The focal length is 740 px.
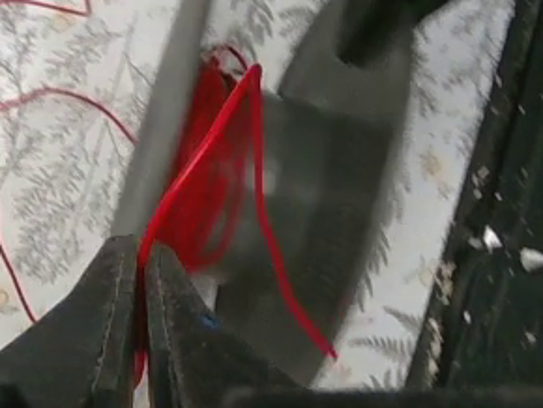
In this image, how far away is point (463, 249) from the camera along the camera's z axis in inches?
17.75

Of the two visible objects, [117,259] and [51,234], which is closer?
[117,259]

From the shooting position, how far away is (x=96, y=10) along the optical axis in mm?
392

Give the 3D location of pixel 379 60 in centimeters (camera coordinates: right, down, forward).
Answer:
(3.8, -5.2, 27.1)

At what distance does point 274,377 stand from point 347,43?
203 millimetres

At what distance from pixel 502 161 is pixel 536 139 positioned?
0.083 feet

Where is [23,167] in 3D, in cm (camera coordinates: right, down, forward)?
(-13.2, -1.9, 37.7)

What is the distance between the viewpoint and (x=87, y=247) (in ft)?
1.259

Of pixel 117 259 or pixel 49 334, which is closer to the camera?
pixel 49 334

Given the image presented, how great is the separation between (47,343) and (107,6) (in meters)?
0.337

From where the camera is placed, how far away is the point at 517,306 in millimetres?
450

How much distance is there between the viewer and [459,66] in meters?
0.448

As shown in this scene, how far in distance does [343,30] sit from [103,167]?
6.75 inches

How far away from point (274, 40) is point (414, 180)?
0.370ft

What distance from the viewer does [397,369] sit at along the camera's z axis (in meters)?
0.424

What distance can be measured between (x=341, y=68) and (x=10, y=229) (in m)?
0.197

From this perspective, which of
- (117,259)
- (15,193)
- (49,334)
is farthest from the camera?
(15,193)

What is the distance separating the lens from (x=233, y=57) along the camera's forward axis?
0.409 m

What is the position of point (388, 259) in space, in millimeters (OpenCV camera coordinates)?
(63, 30, 428)

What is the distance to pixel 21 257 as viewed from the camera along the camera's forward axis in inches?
14.71

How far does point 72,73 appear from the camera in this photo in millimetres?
387

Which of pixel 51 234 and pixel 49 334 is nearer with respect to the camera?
pixel 49 334

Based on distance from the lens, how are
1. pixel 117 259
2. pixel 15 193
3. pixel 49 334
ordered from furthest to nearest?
pixel 15 193, pixel 117 259, pixel 49 334
